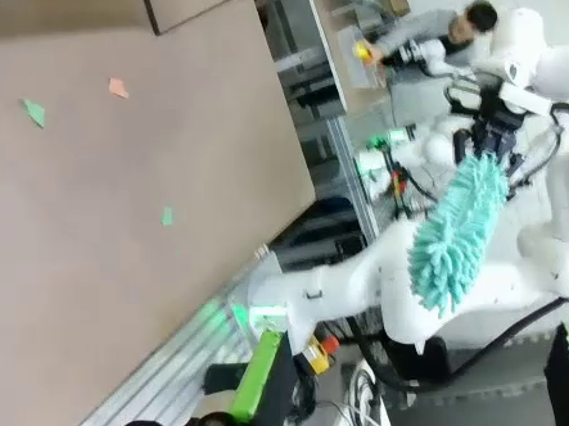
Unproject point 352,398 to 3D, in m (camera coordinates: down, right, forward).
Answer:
(0.477, 0.172, 1.122)

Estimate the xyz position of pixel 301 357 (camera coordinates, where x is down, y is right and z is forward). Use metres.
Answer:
(0.345, 0.038, 1.074)

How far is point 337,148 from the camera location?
1898 mm

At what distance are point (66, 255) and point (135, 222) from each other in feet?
0.391

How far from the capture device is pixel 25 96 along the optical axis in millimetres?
436

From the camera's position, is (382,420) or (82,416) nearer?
(82,416)

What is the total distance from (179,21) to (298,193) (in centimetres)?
45.3

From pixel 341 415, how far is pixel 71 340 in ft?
2.617

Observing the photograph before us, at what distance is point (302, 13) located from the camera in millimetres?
3061

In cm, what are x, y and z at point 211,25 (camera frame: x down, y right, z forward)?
(-35.0, -13.9, 81.3)

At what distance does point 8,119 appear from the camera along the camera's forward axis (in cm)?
41.3

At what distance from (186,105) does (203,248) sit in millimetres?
224

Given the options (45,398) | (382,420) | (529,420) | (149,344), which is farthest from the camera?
(529,420)

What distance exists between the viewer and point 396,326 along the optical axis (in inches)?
32.80

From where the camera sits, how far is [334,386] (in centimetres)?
117.0

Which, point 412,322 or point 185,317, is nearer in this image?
point 185,317

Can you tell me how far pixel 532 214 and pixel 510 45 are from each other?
116.23 inches

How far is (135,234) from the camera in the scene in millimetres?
557

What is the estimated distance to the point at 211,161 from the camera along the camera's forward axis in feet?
2.426

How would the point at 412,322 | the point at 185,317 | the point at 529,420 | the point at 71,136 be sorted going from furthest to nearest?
the point at 529,420, the point at 412,322, the point at 185,317, the point at 71,136

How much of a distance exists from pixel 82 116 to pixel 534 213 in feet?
11.263

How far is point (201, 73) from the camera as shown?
75.7cm

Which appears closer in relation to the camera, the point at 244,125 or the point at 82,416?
the point at 82,416
